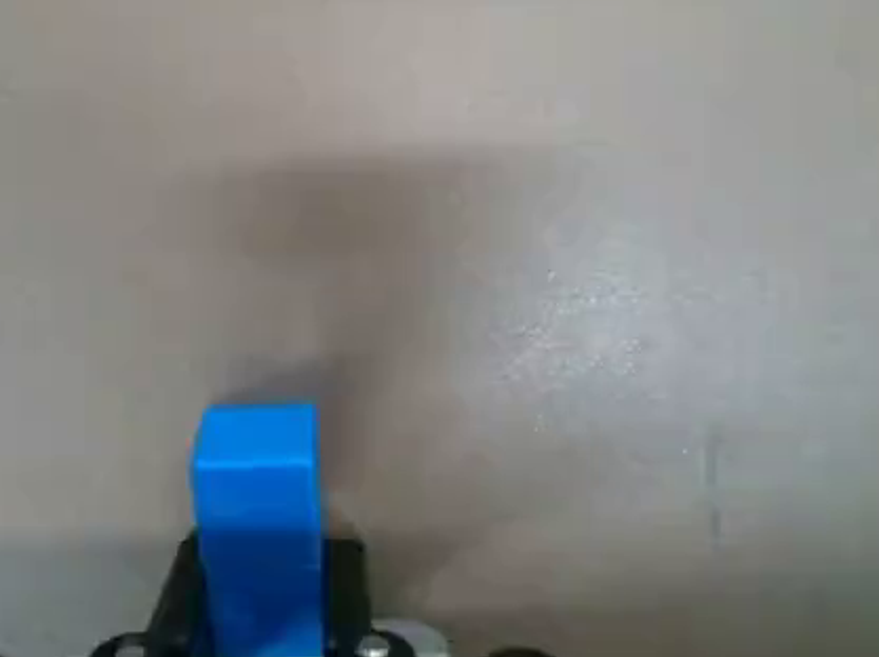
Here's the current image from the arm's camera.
How close are the fingertips to the blue cube at (258, 510), distance-wise?
(a) 2cm
(b) 4cm
(c) 1cm
-> b
